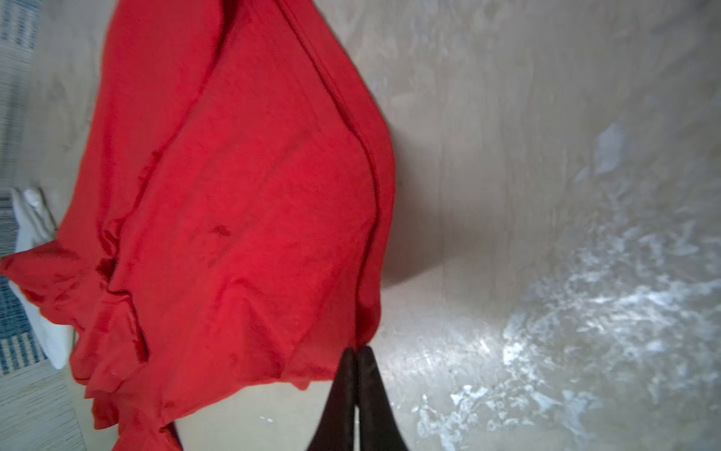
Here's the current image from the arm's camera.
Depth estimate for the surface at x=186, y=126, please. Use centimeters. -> Approximately 19.3 cm
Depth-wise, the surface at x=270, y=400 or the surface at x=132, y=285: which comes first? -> The surface at x=270, y=400
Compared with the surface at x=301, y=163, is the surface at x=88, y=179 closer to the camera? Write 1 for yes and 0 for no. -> 0
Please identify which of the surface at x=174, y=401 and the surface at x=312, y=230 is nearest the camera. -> The surface at x=312, y=230
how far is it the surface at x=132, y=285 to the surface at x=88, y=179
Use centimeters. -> Approximately 12.0 cm
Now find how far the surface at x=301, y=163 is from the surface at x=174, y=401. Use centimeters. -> Approximately 29.7 cm
